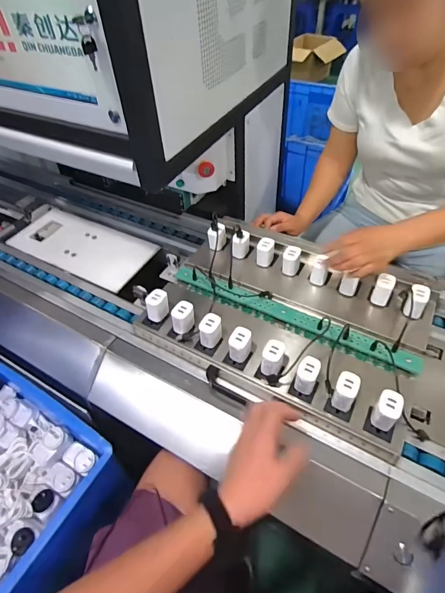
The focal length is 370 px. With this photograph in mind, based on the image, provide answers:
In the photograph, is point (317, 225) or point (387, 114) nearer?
point (387, 114)

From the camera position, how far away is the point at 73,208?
1046 mm

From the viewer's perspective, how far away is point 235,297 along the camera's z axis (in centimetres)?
73.0

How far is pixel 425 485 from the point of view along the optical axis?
52.8 cm

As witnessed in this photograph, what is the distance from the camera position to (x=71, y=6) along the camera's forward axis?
0.489m

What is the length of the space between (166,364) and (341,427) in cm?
31.4

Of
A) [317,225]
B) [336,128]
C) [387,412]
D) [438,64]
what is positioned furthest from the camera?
[317,225]

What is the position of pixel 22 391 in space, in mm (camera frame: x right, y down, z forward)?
(-437, 205, 806)

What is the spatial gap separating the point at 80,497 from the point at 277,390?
14.19 inches

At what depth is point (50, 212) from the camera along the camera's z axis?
3.467ft

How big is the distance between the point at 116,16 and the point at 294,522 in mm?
761

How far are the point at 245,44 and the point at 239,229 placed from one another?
1.274ft

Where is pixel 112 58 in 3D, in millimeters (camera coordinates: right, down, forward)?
(-161, -346, 510)

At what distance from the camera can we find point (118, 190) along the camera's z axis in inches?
42.56

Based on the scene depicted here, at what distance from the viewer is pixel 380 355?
2.090ft

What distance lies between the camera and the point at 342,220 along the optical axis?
1013 mm

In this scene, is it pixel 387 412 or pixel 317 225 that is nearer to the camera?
pixel 387 412

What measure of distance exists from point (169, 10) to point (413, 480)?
0.921 m

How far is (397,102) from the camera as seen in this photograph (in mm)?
766

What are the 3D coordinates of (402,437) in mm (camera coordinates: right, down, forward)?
(264, 206, 565)

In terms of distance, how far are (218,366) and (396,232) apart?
38.1cm

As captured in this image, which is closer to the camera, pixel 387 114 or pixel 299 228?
pixel 387 114

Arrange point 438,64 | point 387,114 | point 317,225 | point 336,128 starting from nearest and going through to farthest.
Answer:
1. point 438,64
2. point 387,114
3. point 336,128
4. point 317,225
